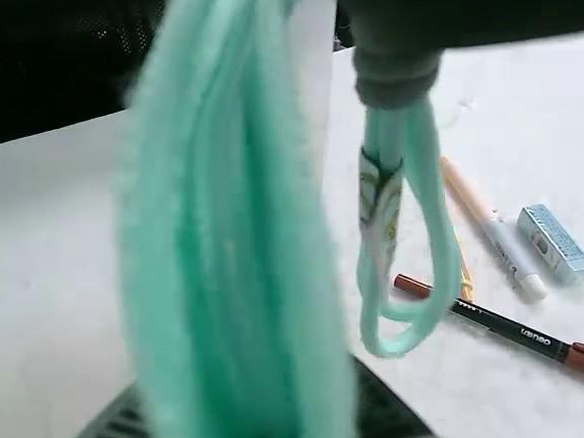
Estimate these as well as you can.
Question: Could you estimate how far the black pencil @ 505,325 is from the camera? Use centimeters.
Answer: 25.9 cm

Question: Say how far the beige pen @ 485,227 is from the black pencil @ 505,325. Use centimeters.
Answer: 8.4 cm

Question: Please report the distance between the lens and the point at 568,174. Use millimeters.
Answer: 358 mm

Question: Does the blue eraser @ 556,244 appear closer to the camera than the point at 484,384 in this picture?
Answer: No

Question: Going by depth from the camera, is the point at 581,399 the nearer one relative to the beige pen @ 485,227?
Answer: Yes

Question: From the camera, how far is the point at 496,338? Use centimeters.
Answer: 26.2 cm

